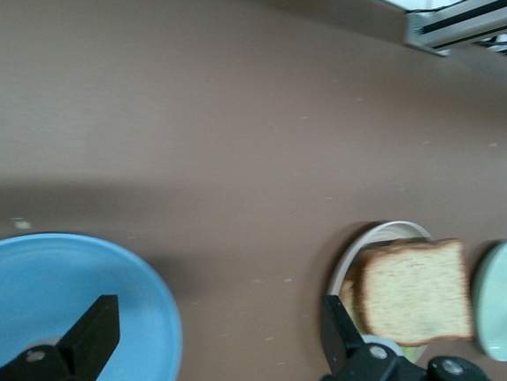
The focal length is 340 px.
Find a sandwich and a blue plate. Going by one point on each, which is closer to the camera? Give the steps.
Sandwich: pixel (417, 291), depth ≈ 38.6 cm
Blue plate: pixel (46, 292), depth ≈ 25.4 cm
Depths: 25.4 < 38.6
Closer: blue plate
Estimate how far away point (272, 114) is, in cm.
34.9
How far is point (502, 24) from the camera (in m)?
0.374
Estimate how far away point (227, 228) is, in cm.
33.1
